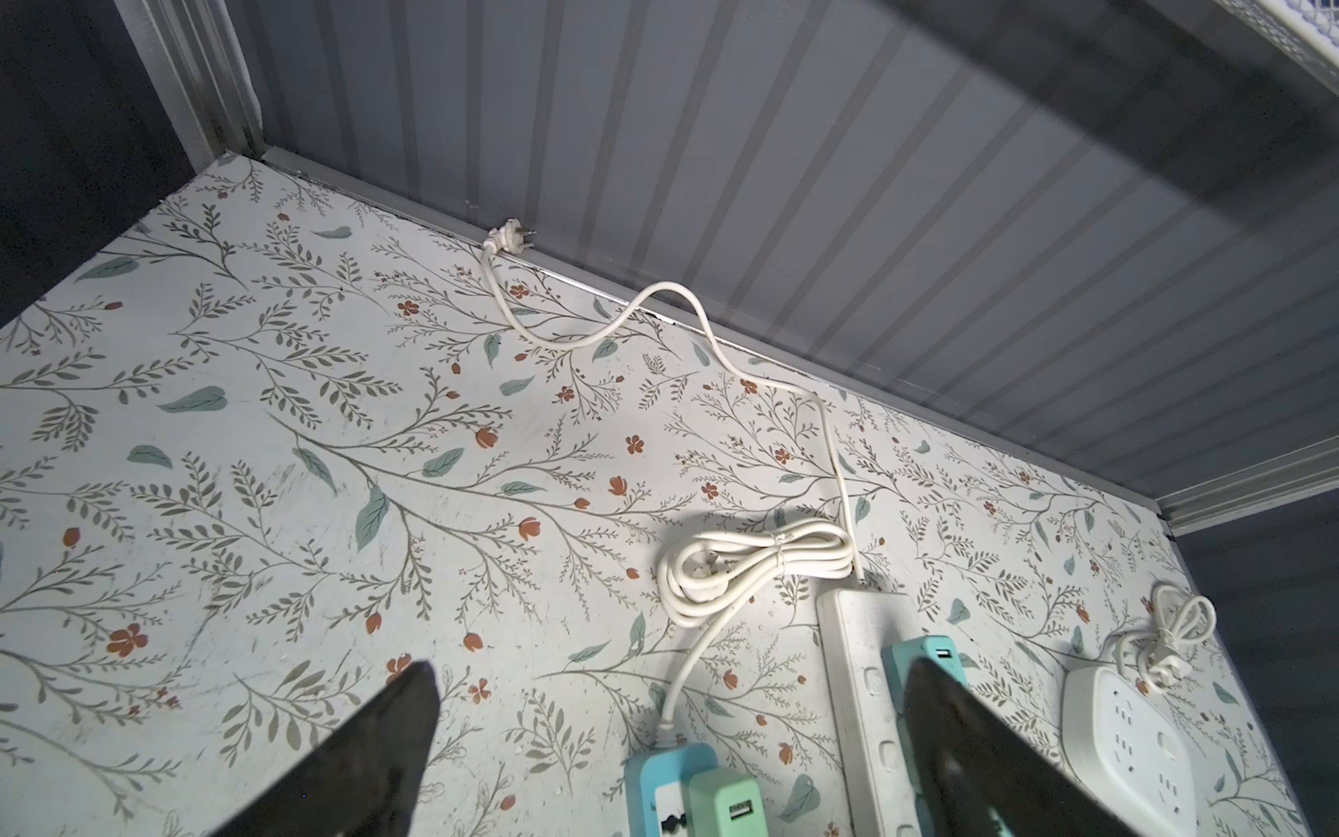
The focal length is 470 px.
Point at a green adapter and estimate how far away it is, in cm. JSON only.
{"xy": [722, 792], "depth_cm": 22.9}
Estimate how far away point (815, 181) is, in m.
0.405
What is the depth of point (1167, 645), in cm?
47.7
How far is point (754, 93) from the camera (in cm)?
36.1
